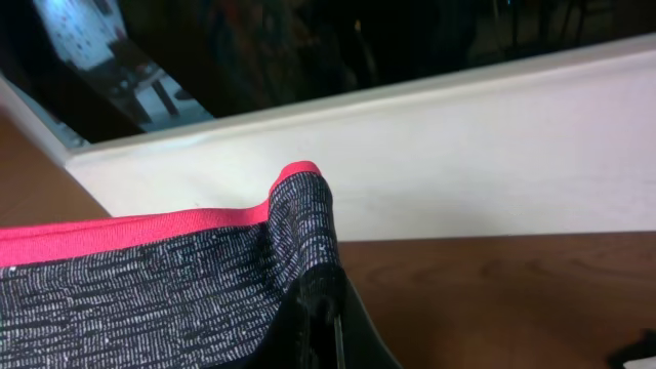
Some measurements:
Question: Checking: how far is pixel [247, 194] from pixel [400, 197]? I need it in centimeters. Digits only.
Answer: 37.4

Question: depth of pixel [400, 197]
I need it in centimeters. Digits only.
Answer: 73.2

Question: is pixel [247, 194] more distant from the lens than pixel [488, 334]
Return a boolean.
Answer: True

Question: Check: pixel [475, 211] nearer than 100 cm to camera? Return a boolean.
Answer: True

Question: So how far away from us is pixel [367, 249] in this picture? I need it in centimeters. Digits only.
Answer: 83.4

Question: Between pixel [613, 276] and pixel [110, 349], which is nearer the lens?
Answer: pixel [110, 349]

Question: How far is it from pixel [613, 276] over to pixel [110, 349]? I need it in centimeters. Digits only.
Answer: 78.0

